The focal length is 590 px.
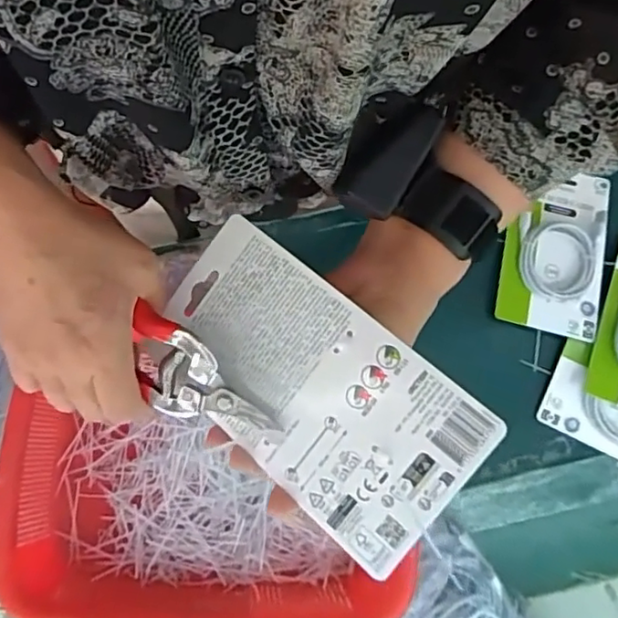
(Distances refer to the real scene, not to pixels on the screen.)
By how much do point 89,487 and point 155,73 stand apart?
17.14 inches

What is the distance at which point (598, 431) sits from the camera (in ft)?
2.04

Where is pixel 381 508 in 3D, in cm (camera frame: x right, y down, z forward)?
(3.4, 9.7, 30.9)

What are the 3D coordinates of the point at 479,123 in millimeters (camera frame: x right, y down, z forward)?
(94, -105, 335)

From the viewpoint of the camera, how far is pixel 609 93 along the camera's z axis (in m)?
0.32

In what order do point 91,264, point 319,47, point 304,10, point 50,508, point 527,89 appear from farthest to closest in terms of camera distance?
point 50,508, point 527,89, point 91,264, point 319,47, point 304,10

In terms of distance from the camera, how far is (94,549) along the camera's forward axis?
535mm

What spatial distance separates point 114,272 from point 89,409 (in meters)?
0.08

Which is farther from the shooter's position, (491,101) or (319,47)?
(491,101)

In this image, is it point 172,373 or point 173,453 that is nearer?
point 172,373

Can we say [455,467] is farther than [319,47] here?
Yes

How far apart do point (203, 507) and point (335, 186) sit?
1.126ft

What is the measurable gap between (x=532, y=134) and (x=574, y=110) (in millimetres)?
22

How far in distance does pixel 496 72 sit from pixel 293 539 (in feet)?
1.38

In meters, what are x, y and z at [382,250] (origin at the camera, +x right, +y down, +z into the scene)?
(0.041, -0.035, 0.349)

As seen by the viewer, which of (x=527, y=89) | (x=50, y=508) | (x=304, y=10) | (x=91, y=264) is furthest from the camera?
(x=50, y=508)

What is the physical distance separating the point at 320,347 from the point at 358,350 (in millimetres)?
20

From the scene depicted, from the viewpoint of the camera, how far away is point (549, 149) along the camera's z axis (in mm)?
326

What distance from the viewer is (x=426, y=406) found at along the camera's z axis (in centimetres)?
30.3

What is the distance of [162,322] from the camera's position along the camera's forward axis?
12.53 inches

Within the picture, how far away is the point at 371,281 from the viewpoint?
33.8cm

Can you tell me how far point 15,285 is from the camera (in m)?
0.29

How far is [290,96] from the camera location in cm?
27.7
